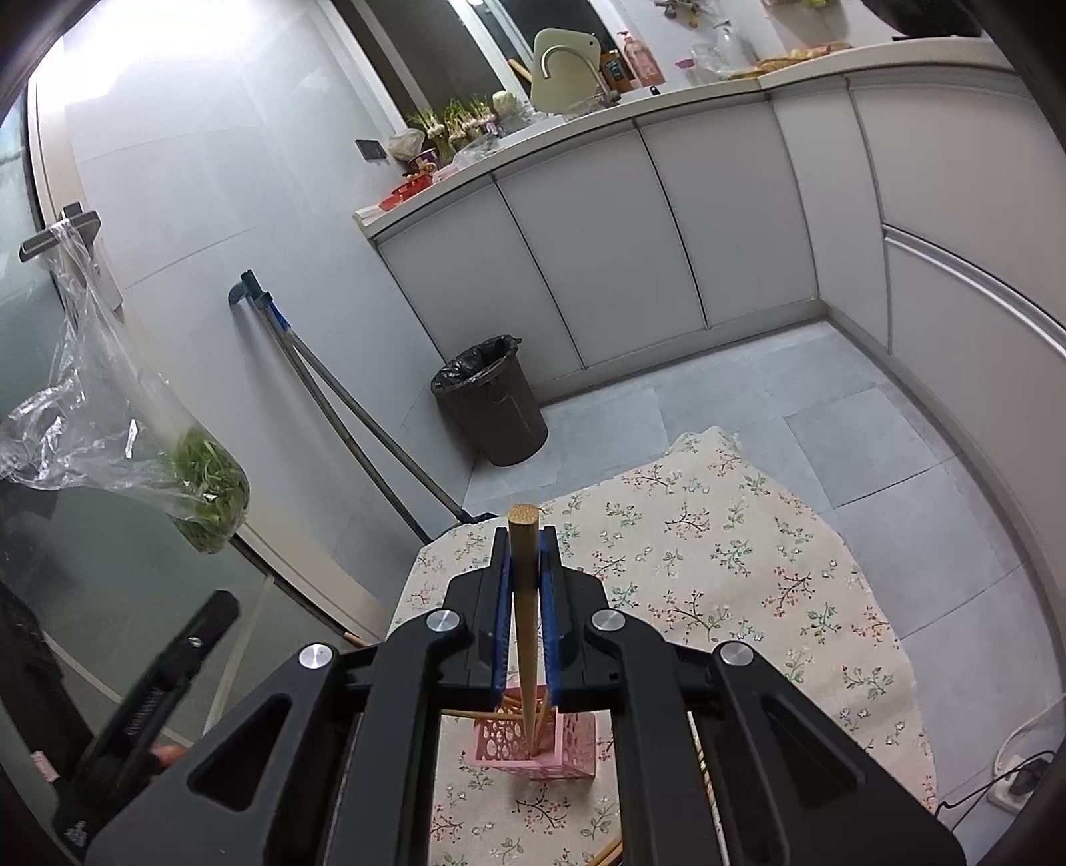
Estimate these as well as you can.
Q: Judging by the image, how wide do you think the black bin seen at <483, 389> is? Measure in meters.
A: 0.235 m
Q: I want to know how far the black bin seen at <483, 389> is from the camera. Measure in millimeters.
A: 1052 mm
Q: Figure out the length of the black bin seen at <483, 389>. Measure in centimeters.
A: 36.9 cm
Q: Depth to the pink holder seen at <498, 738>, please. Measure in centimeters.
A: 28.9 cm
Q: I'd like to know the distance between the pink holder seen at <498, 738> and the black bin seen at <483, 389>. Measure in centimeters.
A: 86.1 cm
